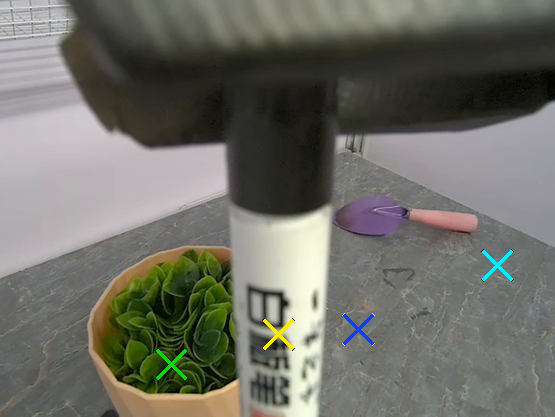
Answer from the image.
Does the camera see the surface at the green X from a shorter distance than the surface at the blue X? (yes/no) yes
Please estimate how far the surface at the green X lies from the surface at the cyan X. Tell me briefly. Somewhere around 45.4 cm.
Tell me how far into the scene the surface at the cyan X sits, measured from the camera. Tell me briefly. About 52.5 cm from the camera.
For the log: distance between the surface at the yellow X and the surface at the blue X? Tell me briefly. Estimated: 38.9 cm.
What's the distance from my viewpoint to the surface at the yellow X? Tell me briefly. It's roughly 5.8 cm from the lens.
